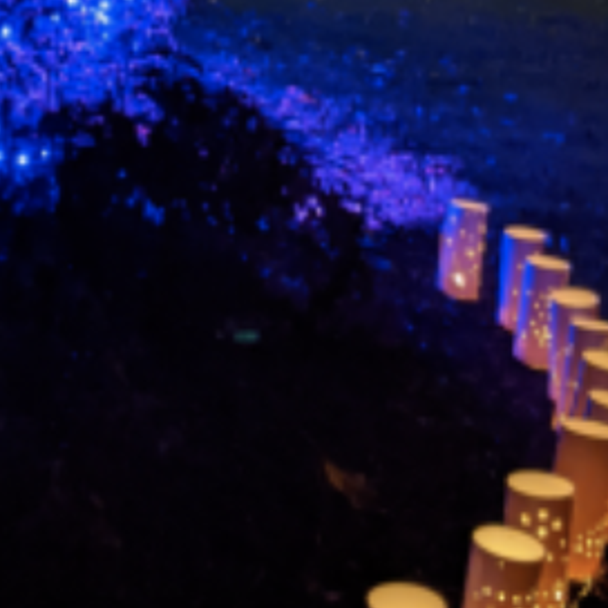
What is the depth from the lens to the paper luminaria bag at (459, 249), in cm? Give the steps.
Edge pixels: (467, 197), (456, 300)
Real span across the view: about 33.1 cm
Span in the image = sqrt((467 - 456)^2 + (300 - 197)^2) = 104 px
Focal length: about 1580 px
Depth = focal length * real span / span in the image = 1580 * 33.1 / 104 = 502.9 cm
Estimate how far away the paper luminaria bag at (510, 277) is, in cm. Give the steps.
Edge pixels: (536, 227), (499, 324)
Real span across the view: about 31.3 cm
Span in the image = sqrt((536 - 499)^2 + (324 - 227)^2) = 104 px
Depth = focal length * real span / span in the image = 1580 * 31.3 / 104 = 475.5 cm
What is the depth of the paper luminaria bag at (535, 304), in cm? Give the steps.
Edge pixels: (551, 253), (523, 362)
Real span across the view: about 32.4 cm
Span in the image = sqrt((551 - 523)^2 + (362 - 253)^2) = 113 px
Depth = focal length * real span / span in the image = 1580 * 32.4 / 113 = 453.0 cm
